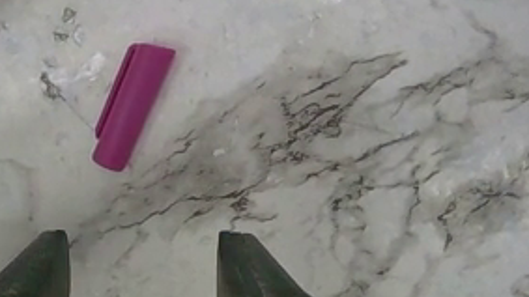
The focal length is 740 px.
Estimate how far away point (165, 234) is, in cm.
23.9
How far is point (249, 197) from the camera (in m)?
0.23
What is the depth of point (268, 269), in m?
0.12
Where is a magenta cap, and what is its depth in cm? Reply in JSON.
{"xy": [133, 105], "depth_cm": 22.7}
